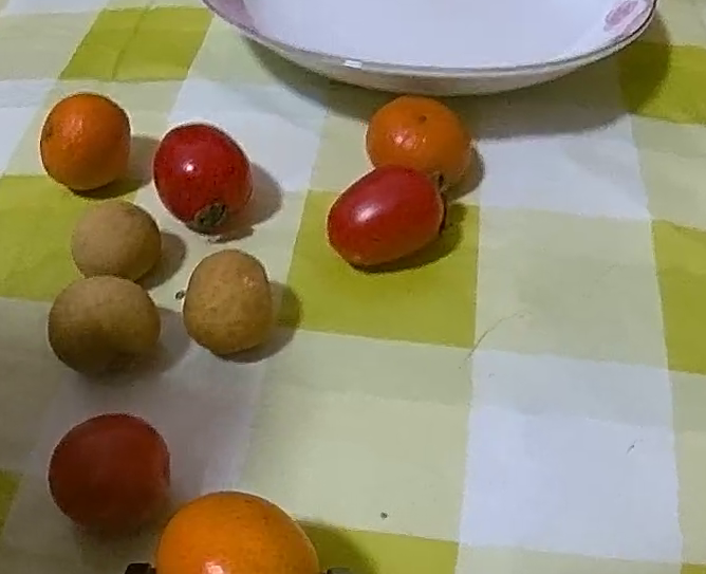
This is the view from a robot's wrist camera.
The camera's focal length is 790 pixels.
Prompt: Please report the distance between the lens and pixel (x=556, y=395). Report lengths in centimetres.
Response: Approximately 20.7 cm.

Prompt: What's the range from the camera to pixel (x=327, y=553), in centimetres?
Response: 17.8 cm, roughly.

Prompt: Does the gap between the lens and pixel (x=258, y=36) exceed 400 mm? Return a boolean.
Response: false

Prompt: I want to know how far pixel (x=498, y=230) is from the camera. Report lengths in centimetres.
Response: The depth is 24.5 cm.

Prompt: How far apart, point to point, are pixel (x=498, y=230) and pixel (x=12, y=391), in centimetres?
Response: I get 15.4 cm.

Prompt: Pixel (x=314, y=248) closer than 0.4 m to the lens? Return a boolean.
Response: true

